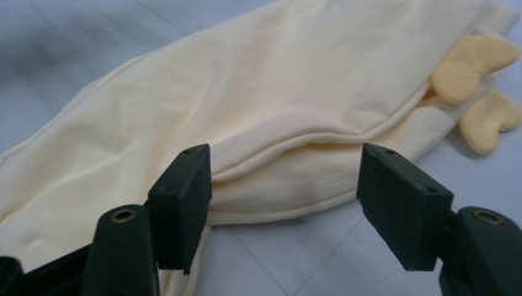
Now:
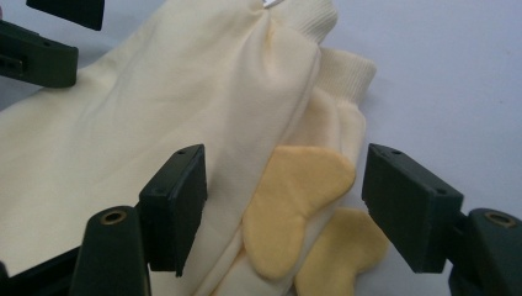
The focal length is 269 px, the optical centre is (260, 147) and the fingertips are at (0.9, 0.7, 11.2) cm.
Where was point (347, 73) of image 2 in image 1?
[500, 14]
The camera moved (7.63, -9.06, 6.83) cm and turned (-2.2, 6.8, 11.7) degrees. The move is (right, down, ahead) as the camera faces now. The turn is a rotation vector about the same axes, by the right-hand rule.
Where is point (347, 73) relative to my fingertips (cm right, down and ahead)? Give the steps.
Match in image 1: (500, 14)
Lens distortion: small
With the camera's turn undone = (500, 14) rotated by (2.2, -6.8, -11.7) degrees = (423, -27)
Shift in y = -27 − 73 = -100 px
Pixels from centre = -27 − 147 = -174 px
Depth = (focal length × move down − pixels from centre × move ahead) / shift = (269 × (-9.06) − (-174) × 6.83) / (-100) = (-2437.14 − (-1188.42)) / (-100) = -1248.72 / (-100) = 12.5 cm
Right of the camera = (x − centre x) × depth / focal length = (347 − 260) × 12.5 / 269 = 4.0 cm
Down from the camera = (y − centre y) × depth / focal length = (73 − 147) × 12.5 / 269 = -3.4 cm
From the fingertips = (right, down, depth) − fingertips = (4.0, -3.4, 12.5) − (0.9, 0.7, 11.2) = (3.1, -4.1, 1.3) cm
Would closing now pinch that exact spot? no
